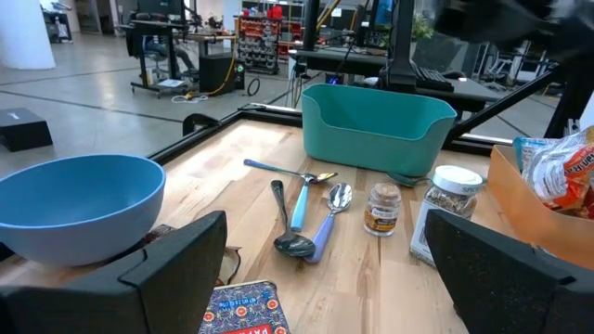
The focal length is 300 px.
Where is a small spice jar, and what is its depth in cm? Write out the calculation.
Location: (382, 207)
Edge pixels: (375, 235), (388, 183)
Apparent size = √((388 - 375)² + (235 - 183)²) = 54 px
True size ≈ 6.5 cm
Depth = focal length × true size / apparent size = 300 × 6.5 / 54 = 36.1 cm
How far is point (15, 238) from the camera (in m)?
0.218
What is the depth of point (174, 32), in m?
3.979
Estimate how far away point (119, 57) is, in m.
5.508
